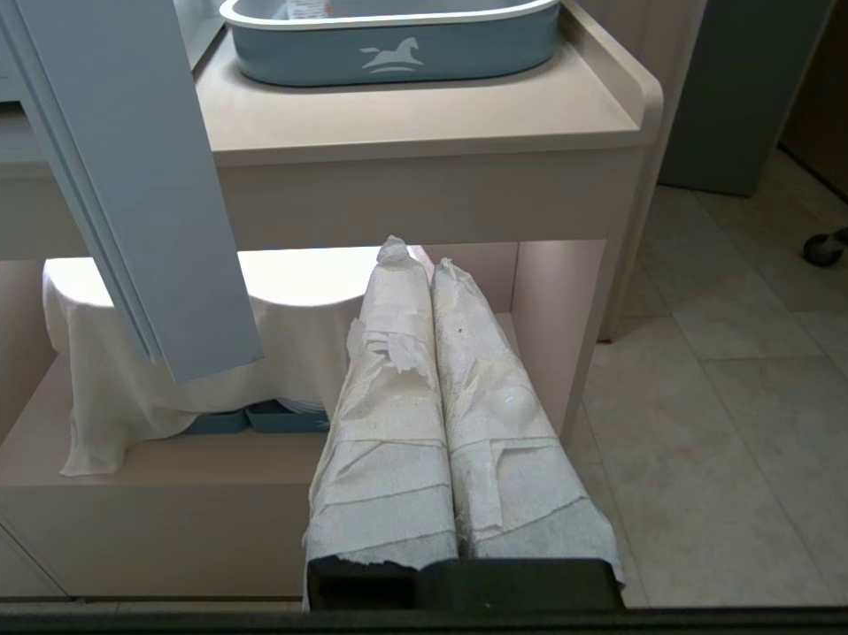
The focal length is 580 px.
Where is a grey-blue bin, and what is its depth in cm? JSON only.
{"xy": [389, 40], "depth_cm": 52.6}
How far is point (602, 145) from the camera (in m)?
0.45
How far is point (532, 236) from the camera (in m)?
0.52
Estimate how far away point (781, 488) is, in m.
1.18
